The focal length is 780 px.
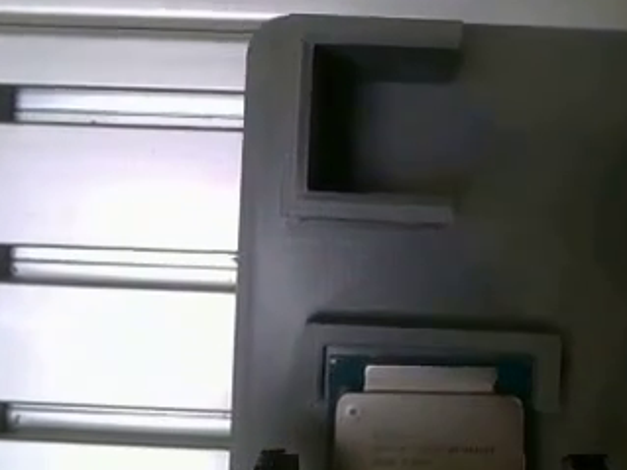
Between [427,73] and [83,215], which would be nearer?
[427,73]

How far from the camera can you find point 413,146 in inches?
7.21

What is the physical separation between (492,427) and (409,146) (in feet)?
0.220

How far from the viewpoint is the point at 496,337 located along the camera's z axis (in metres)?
0.171

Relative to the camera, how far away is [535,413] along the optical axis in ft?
0.595

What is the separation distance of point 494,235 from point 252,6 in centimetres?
8.1

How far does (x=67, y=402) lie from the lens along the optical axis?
19.9cm

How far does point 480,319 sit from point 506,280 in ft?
0.037

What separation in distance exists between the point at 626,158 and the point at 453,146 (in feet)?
0.135

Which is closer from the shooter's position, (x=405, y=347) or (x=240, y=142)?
(x=405, y=347)

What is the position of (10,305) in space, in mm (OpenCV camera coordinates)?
(-75, 18, 200)

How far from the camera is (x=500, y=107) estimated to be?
18.2cm

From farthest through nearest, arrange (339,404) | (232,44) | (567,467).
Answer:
(232,44) → (339,404) → (567,467)

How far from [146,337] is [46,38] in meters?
0.078

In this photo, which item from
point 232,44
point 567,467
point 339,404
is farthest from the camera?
point 232,44

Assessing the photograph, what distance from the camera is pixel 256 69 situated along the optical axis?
0.620ft

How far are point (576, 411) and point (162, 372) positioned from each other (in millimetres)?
102

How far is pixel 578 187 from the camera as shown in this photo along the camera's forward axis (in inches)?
7.09

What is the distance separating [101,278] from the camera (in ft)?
0.654

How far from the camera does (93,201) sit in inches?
7.77

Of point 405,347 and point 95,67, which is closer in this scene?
point 405,347

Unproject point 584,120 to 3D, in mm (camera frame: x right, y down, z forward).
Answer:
(64, -27, 180)

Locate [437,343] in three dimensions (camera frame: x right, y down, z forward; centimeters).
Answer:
(2.8, 2.4, 17.2)
